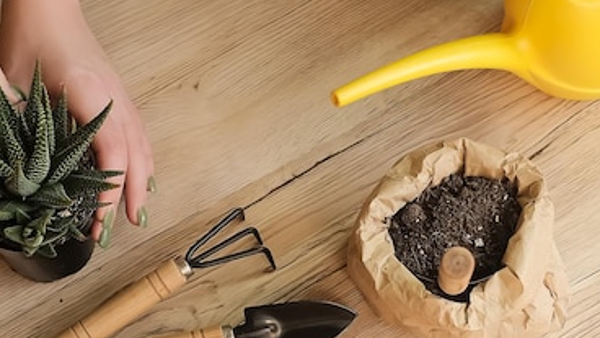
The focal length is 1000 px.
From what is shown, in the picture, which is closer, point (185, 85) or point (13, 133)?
point (13, 133)

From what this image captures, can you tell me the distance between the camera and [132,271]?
0.85 m

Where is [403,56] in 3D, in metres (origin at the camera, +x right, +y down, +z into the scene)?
(0.10, -0.10, 0.93)

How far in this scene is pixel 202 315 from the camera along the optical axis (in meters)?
0.84

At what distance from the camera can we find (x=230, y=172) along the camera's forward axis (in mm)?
887

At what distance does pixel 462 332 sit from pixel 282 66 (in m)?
0.31

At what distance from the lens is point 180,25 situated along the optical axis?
3.09 feet

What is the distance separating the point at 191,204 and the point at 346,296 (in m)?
0.16

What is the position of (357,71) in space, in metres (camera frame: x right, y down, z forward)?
(0.05, -0.09, 0.92)

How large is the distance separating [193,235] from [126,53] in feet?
0.62

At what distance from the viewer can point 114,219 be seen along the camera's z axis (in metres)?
0.86

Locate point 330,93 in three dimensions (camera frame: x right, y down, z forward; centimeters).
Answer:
(3, -7, 91)

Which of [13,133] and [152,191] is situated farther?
[152,191]

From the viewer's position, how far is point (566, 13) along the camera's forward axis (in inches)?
31.9

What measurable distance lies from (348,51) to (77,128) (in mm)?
263

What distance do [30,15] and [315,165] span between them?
28cm

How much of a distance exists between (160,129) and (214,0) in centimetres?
14

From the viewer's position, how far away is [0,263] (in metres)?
0.85

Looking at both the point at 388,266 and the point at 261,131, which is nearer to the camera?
the point at 388,266

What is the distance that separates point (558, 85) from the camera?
34.5 inches

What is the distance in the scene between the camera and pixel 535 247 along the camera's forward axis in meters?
0.75
